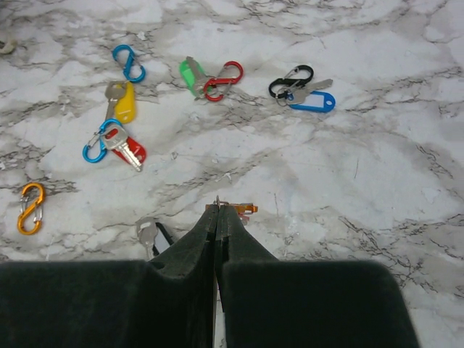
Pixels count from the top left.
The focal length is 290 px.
In the image, going from the orange clip near (x=26, y=210) to the yellow key, is the direction up or down?
up

Someone wants to drag the black clip near (x=292, y=83) to the red clip near (x=213, y=81). Do they drag it right or left in the picture?
left

Taking the orange clip near (x=26, y=210) as the starting point, is the red clip near (x=213, y=81) up or down in the frame?
up

If the black clip near (x=292, y=83) were slid to the orange clip near (x=26, y=210), which way would it move in the image, down or up?
down

The yellow key is where the black clip near (x=292, y=83) has to end up. Which way does it move, left or right?
left

Horizontal direction for moving the black clip near (x=292, y=83) to the orange clip near (x=26, y=210)? (left/right)
left

